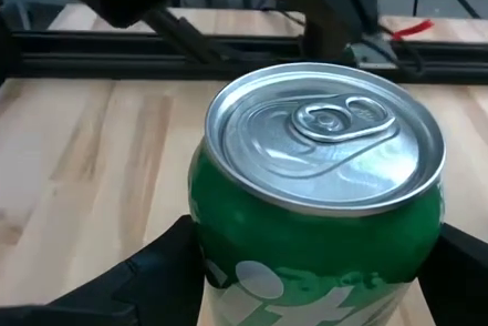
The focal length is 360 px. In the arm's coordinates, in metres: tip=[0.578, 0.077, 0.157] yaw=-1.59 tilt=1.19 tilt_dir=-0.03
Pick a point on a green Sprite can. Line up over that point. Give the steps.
Green Sprite can: at (317, 203)
Spot straight below the gripper: (321, 235)
Error right in the picture ≈ -0.006 m
Error up in the picture ≈ -0.023 m, after correcting for the viewing angle (in raw pixels, the point is above the landing spot)
Picture right, in the arm's axes = (cos(yaw), sin(yaw)) = (cos(-1.59), sin(-1.59)) = (-0.019, -1.000)
Picture up, in the arm's axes = (-sin(yaw), cos(yaw)) = (1.000, -0.019)
Move = error right × picture right + error up × picture up = -0.006 × (-0.019, -1.000) + (-0.023) × (1.000, -0.019) = (-0.023, 0.006) m
Target = tip + move = (0.578, 0.077) + (-0.023, 0.006) = (0.555, 0.083) m
Distance to move = √((-0.023)² + 0.006²) = 0.024 m
Lined up to begin with (within 0.02 m)? 0.024 ≥ 0.02, so no
